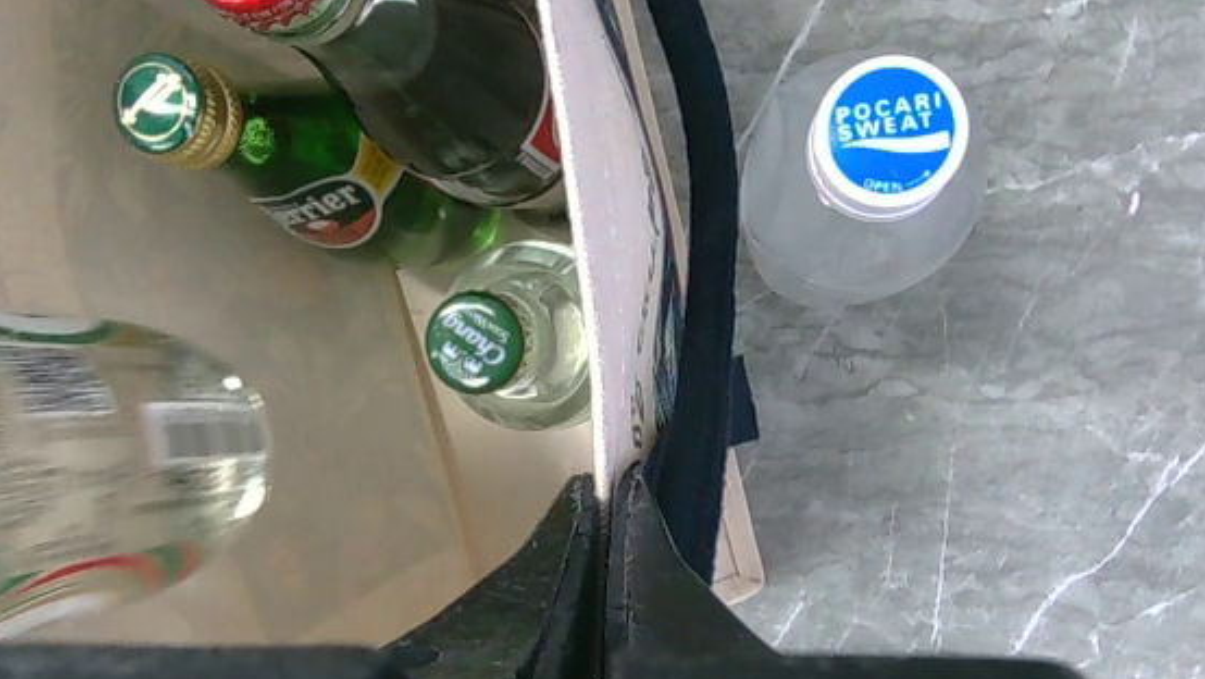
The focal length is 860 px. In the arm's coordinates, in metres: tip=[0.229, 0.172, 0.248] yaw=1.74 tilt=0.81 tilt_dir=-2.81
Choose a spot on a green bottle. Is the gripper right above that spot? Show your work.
Green bottle: at (296, 146)
Where the gripper would land: (720, 390)
Gap right in the image ~ -0.114 m
Gap up in the image ~ 0.081 m
Image right, in the arm's axes = (cos(yaw), sin(yaw)) = (cos(1.74), sin(1.74)) = (-0.168, 0.986)
Image up, in the arm's axes = (-sin(yaw), cos(yaw)) = (-0.986, -0.168)
Move = gap right * image right + gap up * image up = -0.114 * (-0.168, 0.986) + 0.081 * (-0.986, -0.168) = (-0.061, -0.126) m
Goal = tip + move = (0.229, 0.172) + (-0.061, -0.126) = (0.168, 0.046) m
Distance to move = sqrt((-0.061)**2 + (-0.126)**2) = 0.140 m
Lined up (within 0.02 m)? 0.140 >= 0.02, so no
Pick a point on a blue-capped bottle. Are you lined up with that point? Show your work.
Blue-capped bottle: at (866, 155)
Where the gripper would land: (720, 390)
Gap right in the image ~ 0.044 m
Gap up in the image ~ 0.063 m
Image right, in the arm's axes = (cos(yaw), sin(yaw)) = (cos(1.74), sin(1.74)) = (-0.168, 0.986)
Image up, in the arm's axes = (-sin(yaw), cos(yaw)) = (-0.986, -0.168)
Move = gap right * image right + gap up * image up = 0.044 * (-0.168, 0.986) + 0.063 * (-0.986, -0.168) = (-0.070, 0.033) m
Goal = tip + move = (0.229, 0.172) + (-0.070, 0.033) = (0.159, 0.205) m
Distance to move = sqrt((-0.070)**2 + 0.033**2) = 0.077 m
Lined up (within 0.02 m)? 0.077 >= 0.02, so no
